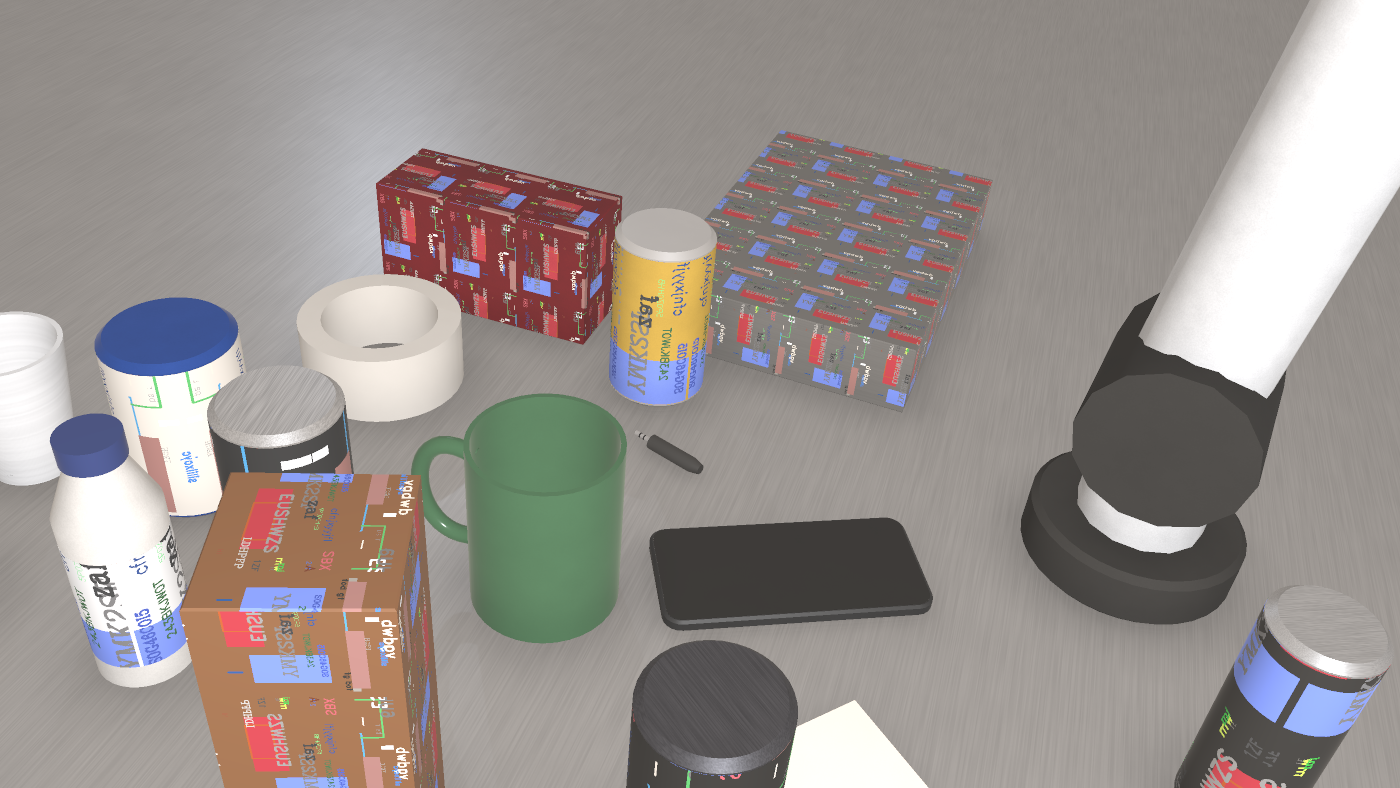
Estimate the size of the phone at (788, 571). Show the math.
True size: about 15.6 cm
Endpoints: (655, 581), (918, 563)
Size in pixels = sqrt((918 - 655)^2 + (581 - 563)^2) = 264 px
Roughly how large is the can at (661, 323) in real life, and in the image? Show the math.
True size: about 13.3 cm
Endpoints: (658, 406), (667, 208)
Size in pixels = sqrt((667 - 658)^2 + (406 - 208)^2) = 198 px
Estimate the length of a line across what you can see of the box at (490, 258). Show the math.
True size: about 10.9 cm
Endpoints: (477, 315), (512, 170)
Size in pixels = sqrt((512 - 477)^2 + (315 - 170)^2) = 149 px
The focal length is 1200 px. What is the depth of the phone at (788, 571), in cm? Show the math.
Distance = focal length * true size / size in pixels = 1200 * 15.6 / 264 = 70.9 cm
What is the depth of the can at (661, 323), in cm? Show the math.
Distance = focal length * true size / size in pixels = 1200 * 13.3 / 198 = 80.6 cm
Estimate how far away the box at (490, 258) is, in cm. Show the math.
Distance = focal length * true size / size in pixels = 1200 * 10.9 / 149 = 87.8 cm
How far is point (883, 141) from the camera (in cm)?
120.3
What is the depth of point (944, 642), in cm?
67.1
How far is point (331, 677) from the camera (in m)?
0.415
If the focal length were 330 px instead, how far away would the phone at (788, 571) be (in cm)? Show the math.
Distance = focal length * true size / size in pixels = 330 * 15.6 / 264 = 19.5 cm
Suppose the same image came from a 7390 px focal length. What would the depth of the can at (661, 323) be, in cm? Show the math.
Distance = focal length * true size / size in pixels = 7390 * 13.3 / 198 = 496.4 cm
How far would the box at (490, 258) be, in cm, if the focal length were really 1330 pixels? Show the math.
Distance = focal length * true size / size in pixels = 1330 * 10.9 / 149 = 97.3 cm
